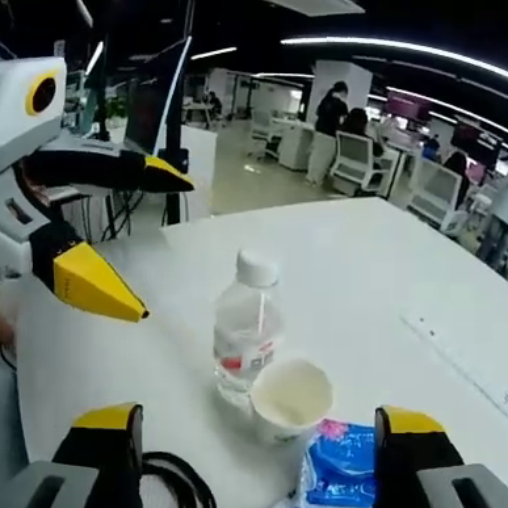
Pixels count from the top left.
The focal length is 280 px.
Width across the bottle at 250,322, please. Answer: about 5.7 centimeters
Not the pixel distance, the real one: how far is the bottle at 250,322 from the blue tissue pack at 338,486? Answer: about 17.6 centimeters
